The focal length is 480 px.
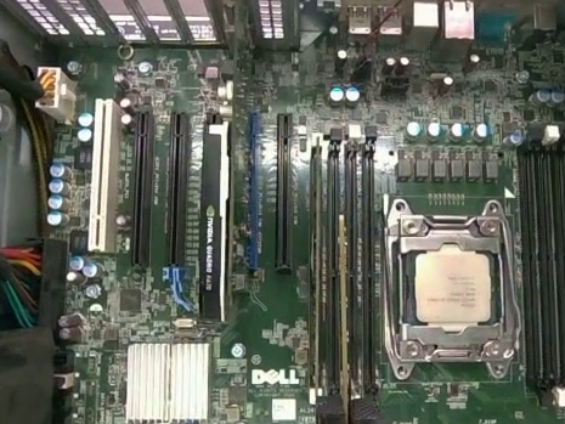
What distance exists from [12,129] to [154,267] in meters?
0.103

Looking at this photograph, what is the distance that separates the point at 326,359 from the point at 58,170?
184 mm

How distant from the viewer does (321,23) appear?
0.291 meters

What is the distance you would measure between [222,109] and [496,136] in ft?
0.541

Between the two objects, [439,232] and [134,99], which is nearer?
[439,232]

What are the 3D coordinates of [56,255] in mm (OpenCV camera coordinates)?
(-122, 24, 268)

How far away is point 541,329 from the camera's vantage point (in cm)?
26.4

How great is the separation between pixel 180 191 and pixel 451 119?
0.543 feet

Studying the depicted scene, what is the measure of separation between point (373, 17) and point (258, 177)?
4.52 inches

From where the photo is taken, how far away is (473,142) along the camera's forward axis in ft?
0.928

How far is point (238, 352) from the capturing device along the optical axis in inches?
10.58

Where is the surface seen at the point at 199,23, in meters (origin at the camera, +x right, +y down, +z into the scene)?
(-0.045, -0.103, 0.273)

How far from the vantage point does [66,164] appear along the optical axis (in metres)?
0.288

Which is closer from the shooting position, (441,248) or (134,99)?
(441,248)

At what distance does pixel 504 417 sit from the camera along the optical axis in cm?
25.8

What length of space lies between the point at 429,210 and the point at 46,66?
24.1 centimetres

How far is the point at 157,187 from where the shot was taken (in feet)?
0.940

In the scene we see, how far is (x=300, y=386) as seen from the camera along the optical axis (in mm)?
266

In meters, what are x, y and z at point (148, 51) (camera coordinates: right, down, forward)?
(-0.080, -0.096, 0.299)

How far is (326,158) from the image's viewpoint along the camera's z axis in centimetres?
28.2

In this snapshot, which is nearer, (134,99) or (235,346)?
(235,346)
